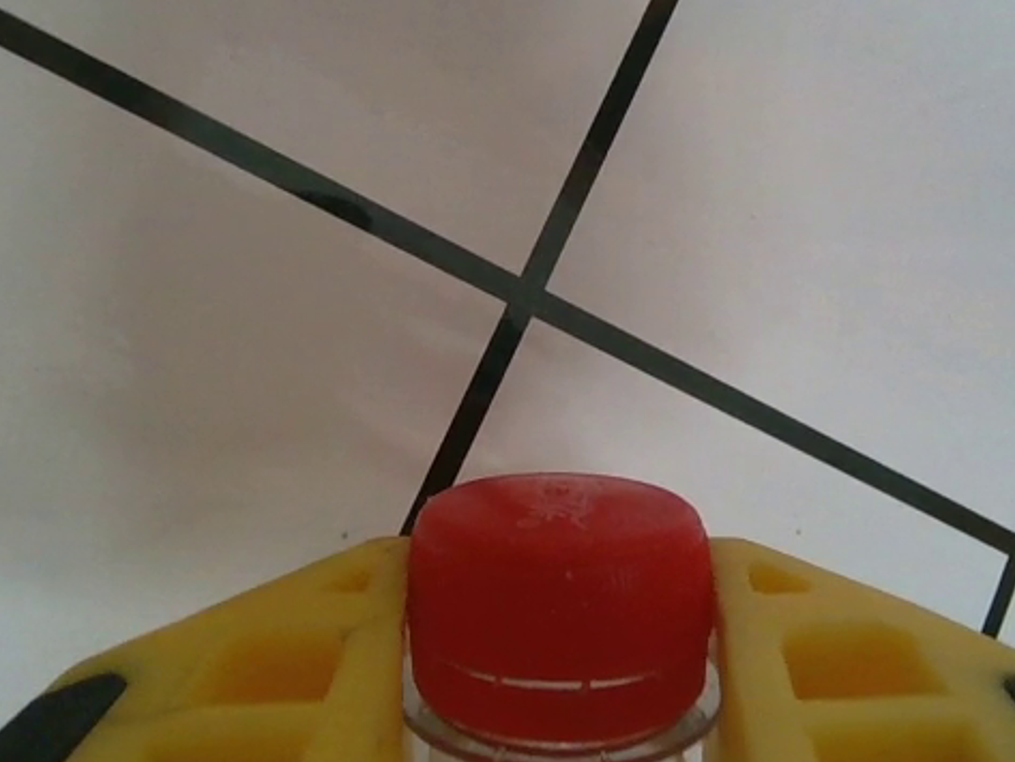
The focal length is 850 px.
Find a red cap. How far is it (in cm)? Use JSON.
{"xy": [561, 608], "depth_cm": 7.0}
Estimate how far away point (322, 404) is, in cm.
10.9
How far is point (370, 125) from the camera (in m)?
0.11
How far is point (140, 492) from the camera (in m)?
0.10
